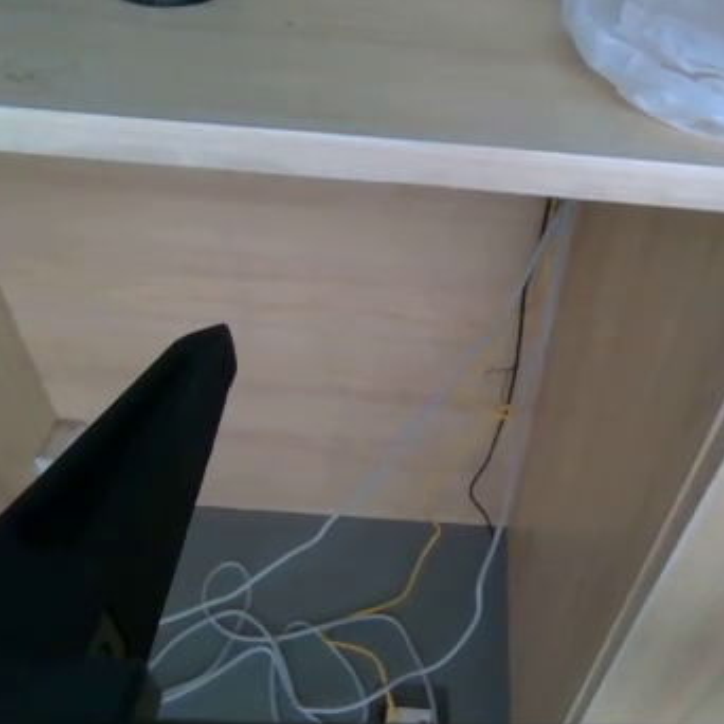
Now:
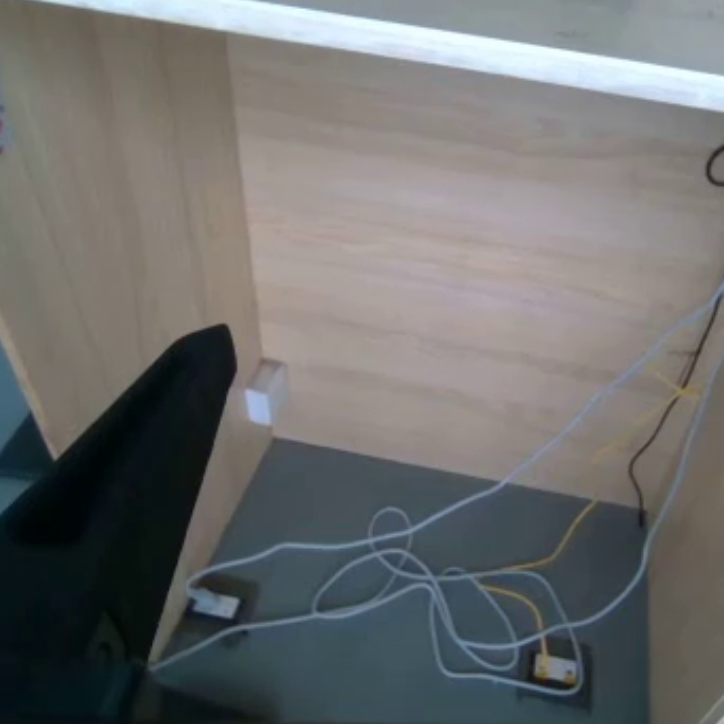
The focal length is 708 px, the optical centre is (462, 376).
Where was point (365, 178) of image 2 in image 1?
[105, 218]
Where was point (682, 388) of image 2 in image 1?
[507, 404]
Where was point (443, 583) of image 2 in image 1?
[284, 643]
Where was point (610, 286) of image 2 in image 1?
[408, 307]
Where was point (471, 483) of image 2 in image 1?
[311, 522]
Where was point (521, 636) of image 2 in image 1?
[370, 691]
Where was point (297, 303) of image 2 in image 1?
[72, 359]
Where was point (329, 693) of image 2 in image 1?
out of view
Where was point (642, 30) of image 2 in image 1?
[153, 63]
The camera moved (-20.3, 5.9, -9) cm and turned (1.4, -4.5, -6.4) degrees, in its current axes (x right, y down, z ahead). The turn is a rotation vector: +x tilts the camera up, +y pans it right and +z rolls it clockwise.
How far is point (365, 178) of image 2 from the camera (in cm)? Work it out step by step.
In image 1: (105, 218)
Lens distortion: small
With the camera's turn undone = (105, 218) rotated by (-1.4, 4.5, 6.4) degrees = (192, 207)
Shift in x = 192 - 365 = -173 px
Pixels from centre = 192 - 462 = -270 px
Depth = (focal length * move right - pixels from centre * move ahead) / shift = (708 * (-20.3) - (-270) * (-9)) / (-173) = (-14372.4 - 2430) / (-173) = -16802.4 / (-173) = 97.1 cm
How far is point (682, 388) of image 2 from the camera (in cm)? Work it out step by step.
In image 1: (507, 404)
Lens distortion: small
With the camera's turn undone = (507, 404) rotated by (-1.4, 4.5, 6.4) degrees = (559, 430)
Shift in x = 559 - 682 = -123 px
Pixels from centre = 559 - 462 = 97 px
Depth = (focal length * move right - pixels from centre * move ahead) / shift = (708 * (-20.3) - 97 * (-9)) / (-123) = (-14372.4 - (-873)) / (-123) = -13499.4 / (-123) = 109.8 cm
